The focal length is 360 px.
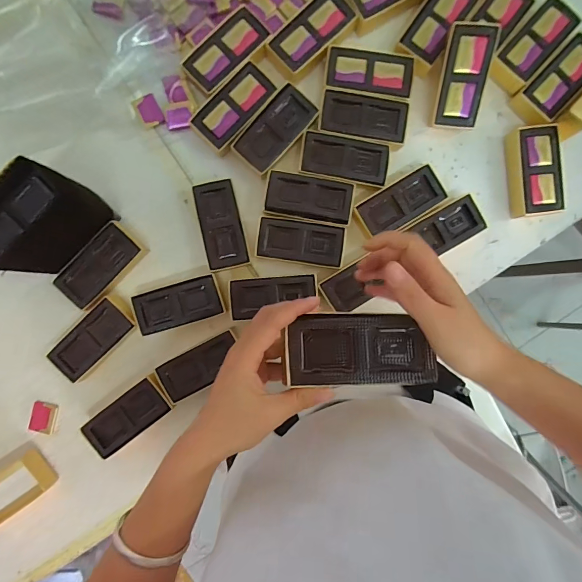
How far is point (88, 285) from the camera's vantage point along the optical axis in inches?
18.44

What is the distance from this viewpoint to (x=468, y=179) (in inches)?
19.96

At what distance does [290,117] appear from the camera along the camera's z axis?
18.53 inches

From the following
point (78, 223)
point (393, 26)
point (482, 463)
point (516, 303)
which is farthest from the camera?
point (516, 303)

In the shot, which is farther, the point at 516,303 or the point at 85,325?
the point at 516,303

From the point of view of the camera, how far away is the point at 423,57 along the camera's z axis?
1.563 ft

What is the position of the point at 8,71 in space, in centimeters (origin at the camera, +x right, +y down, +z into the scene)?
(-37.9, -29.3, 48.7)

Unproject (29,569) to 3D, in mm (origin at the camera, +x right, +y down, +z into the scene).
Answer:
(-366, 389, 509)

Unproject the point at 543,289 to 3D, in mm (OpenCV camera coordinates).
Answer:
(854, -6, 1228)

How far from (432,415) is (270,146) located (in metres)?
0.369

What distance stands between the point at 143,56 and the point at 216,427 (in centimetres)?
48.4

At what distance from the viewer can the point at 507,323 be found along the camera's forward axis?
4.192 ft

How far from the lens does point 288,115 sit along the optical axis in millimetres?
471

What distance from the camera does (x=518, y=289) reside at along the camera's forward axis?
126.0cm

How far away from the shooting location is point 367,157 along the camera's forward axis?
476 millimetres

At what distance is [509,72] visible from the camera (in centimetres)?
48.1

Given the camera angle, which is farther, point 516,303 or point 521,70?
point 516,303

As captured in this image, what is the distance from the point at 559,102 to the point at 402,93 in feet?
0.686

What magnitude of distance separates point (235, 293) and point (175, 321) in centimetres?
9.1

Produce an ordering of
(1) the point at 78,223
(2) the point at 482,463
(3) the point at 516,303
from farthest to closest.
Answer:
(3) the point at 516,303 > (1) the point at 78,223 > (2) the point at 482,463

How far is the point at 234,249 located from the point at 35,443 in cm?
39.0

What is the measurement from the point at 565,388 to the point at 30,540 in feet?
2.191

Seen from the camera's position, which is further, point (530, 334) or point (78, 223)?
point (530, 334)
